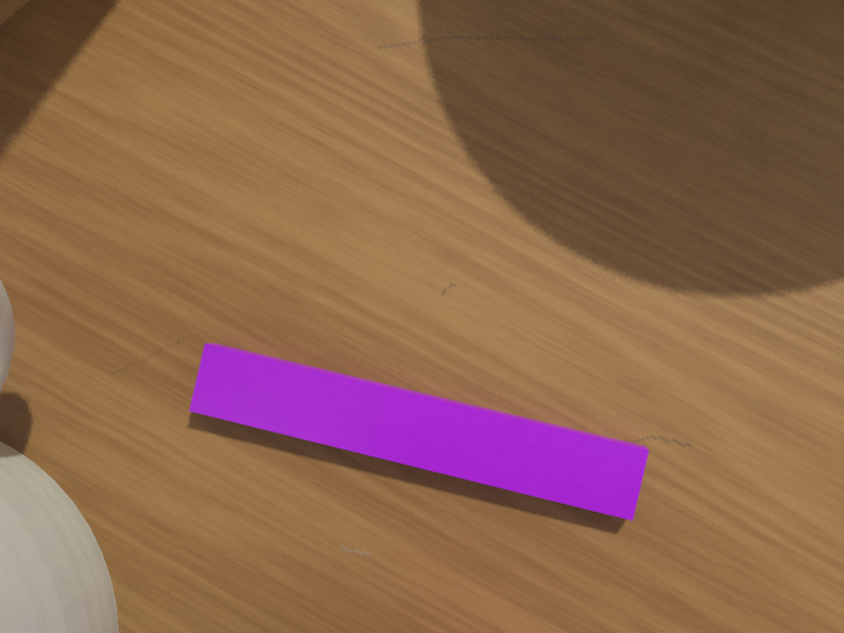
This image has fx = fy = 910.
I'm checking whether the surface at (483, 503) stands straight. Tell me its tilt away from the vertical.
about 90 degrees

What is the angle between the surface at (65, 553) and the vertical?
about 8 degrees

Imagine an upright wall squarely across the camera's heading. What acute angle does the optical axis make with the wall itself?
about 8 degrees

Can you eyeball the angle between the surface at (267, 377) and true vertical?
about 90 degrees

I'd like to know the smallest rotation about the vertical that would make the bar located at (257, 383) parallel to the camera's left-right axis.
about 13 degrees

